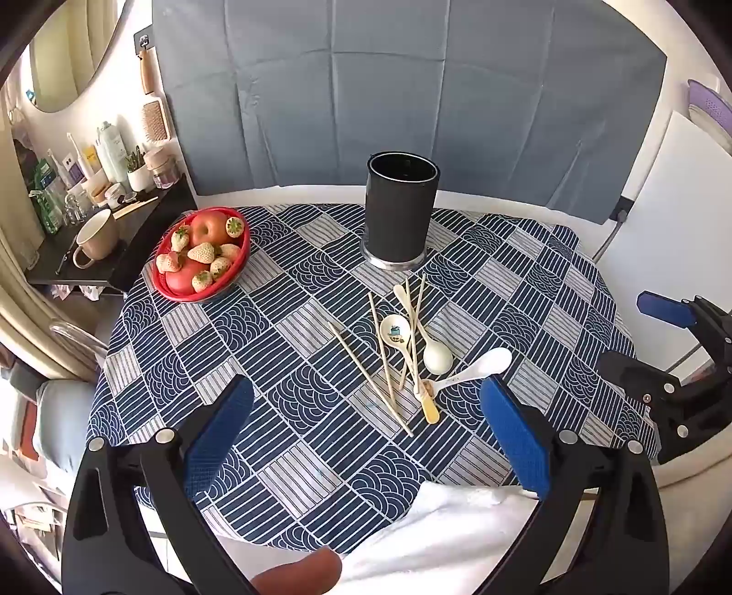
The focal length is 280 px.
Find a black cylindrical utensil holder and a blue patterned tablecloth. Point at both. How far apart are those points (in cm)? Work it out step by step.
Black cylindrical utensil holder: at (399, 210), depth ≈ 37.6 cm
Blue patterned tablecloth: at (284, 366), depth ≈ 35.3 cm
Offset in the image plane ≈ 26.3 cm
Depth offset = 37.6 - 35.3 = 2.3 cm
Straight-line distance = √(offset in the image plane² + depth offset²) = √(26.3² + 2.3²) = 26.4 cm
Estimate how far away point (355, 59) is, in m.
0.37
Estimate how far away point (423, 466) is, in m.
0.28
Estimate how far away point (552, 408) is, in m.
0.32
